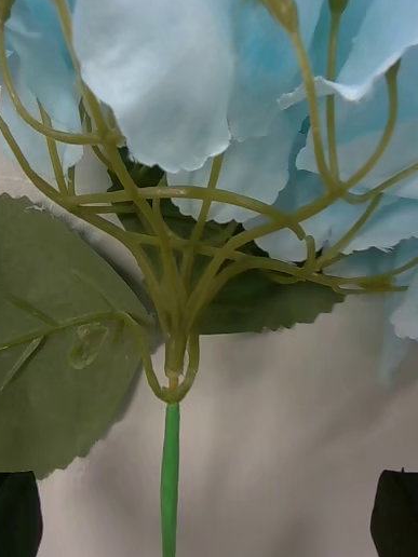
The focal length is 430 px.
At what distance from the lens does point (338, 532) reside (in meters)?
0.134

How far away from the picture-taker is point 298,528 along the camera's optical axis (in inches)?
5.23

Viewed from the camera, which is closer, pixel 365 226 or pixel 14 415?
pixel 365 226

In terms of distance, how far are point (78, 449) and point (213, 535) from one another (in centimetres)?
5.0

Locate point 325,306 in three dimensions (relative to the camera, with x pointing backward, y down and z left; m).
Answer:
(-0.132, 0.009, -0.036)

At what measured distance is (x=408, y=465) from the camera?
13.6 centimetres

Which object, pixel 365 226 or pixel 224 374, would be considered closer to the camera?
pixel 365 226

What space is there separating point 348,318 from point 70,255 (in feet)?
0.287

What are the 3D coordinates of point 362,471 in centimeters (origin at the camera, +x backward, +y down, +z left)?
(-13.5, 6.1, -4.9)

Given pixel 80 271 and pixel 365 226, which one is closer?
pixel 365 226

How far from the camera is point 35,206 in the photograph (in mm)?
124

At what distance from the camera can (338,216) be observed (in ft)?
0.316

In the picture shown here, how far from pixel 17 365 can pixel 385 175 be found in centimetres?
11.0

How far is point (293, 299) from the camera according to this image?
13.0 centimetres

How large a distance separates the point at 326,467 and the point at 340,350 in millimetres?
37

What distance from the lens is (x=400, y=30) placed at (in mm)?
60

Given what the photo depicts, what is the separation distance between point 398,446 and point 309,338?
0.046 m

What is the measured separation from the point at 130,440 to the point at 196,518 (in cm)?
3.2

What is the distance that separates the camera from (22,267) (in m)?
0.124

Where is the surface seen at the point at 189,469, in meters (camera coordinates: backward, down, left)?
(-0.130, 0.058, 0.006)

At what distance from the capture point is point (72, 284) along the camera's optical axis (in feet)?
0.411
